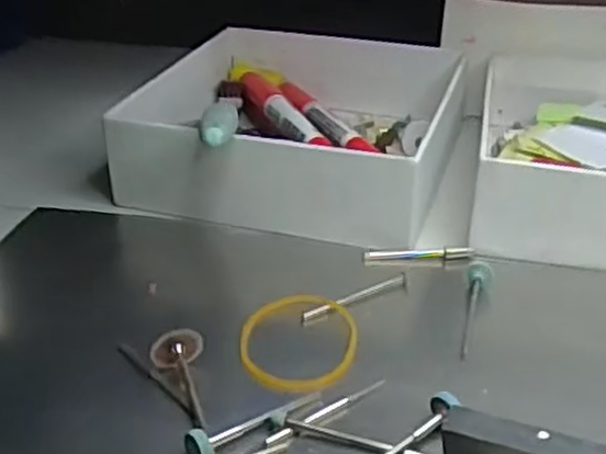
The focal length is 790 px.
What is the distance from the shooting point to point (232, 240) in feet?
1.08

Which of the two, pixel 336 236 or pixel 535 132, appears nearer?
pixel 336 236

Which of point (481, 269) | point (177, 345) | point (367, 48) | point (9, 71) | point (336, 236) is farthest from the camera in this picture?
point (9, 71)

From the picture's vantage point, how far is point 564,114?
372 millimetres

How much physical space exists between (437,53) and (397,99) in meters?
0.03

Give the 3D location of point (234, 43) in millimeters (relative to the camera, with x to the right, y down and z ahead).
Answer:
(-37, -100, 431)

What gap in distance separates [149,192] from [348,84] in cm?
13.5

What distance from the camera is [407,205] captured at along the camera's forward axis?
0.977 feet

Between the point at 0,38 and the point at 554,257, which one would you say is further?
the point at 0,38

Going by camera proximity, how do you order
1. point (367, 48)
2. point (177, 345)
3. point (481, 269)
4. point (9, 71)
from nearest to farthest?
point (177, 345)
point (481, 269)
point (367, 48)
point (9, 71)

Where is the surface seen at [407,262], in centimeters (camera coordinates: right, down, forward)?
(4.1, 1.4, 30.5)

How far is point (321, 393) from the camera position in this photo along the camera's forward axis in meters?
0.24

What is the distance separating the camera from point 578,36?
0.39 meters

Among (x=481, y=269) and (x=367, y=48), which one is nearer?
(x=481, y=269)

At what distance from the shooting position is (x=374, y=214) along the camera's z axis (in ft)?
1.00

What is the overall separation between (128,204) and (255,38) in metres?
0.14

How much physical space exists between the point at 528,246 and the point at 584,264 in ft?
0.07

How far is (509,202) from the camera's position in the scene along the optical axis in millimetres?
298

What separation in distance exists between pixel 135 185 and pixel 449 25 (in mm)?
185

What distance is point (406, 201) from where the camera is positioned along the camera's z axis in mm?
297

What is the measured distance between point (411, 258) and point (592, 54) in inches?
6.57

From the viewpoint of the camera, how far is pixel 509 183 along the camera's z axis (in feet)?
0.97

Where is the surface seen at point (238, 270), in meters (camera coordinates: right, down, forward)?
(-0.027, 0.018, 0.330)
